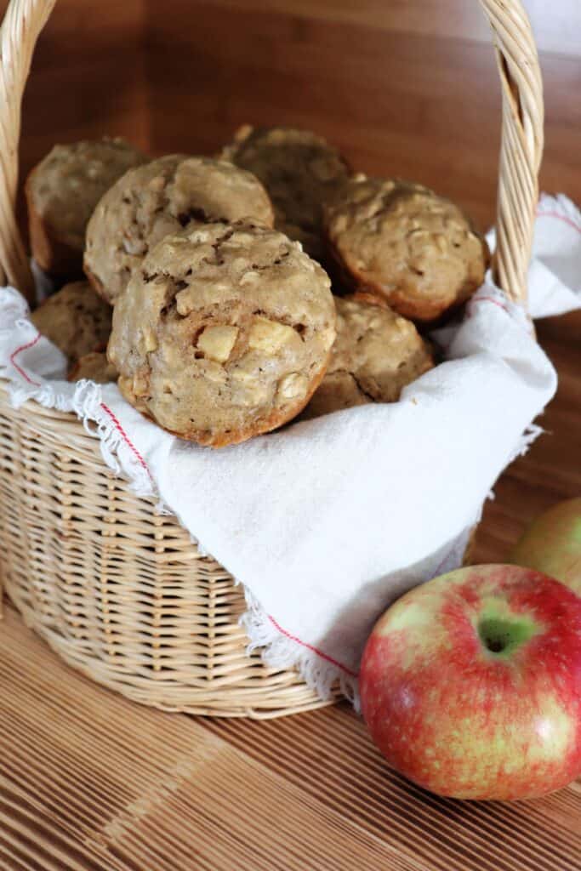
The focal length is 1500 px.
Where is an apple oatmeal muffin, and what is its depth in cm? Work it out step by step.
Pixel: (223, 333)
Edge pixels: (136, 406), (309, 258)
Span in pixels = √((309 − 136)² + (406 − 258)²) = 228 px
Real span ≈ 7.3 cm
Distance from the camera = focal length × real span / span in pixels = 1500 × 7.3 / 228 = 48.0 cm
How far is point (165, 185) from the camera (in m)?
0.532
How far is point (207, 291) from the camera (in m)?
0.478
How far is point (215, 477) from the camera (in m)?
0.487
